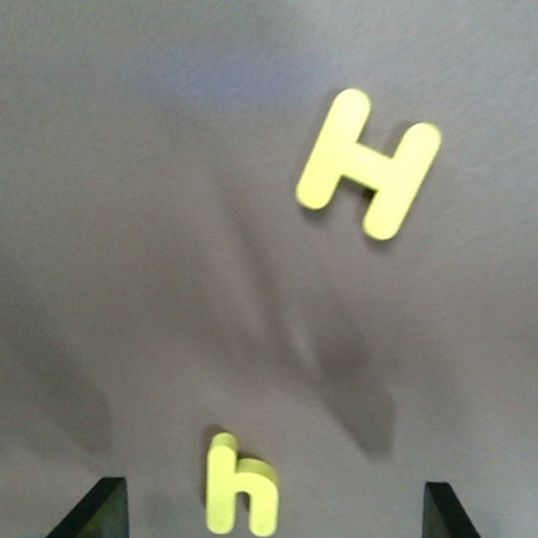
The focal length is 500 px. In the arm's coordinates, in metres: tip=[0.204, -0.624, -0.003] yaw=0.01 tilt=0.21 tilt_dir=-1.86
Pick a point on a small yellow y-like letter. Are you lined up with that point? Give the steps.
Small yellow y-like letter: at (237, 486)
Spot straight below the gripper: (277, 506)
Error right in the image ~ -0.012 m
Error up in the image ~ 0.009 m
Image right, in the arm's axes = (cos(yaw), sin(yaw)) = (cos(0.01), sin(0.01)) = (1.000, 0.010)
Image up, in the arm's axes = (-sin(yaw), cos(yaw)) = (-0.010, 1.000)
Move = error right * image right + error up * image up = -0.012 * (1.000, 0.010) + 0.009 * (-0.010, 1.000) = (-0.012, 0.009) m
New position = tip + move = (0.204, -0.624) + (-0.012, 0.009) = (0.192, -0.615) m
Distance to move = sqrt((-0.012)**2 + 0.009**2) = 0.015 m
Lined up (within 0.02 m)? 0.015 < 0.02, so yes
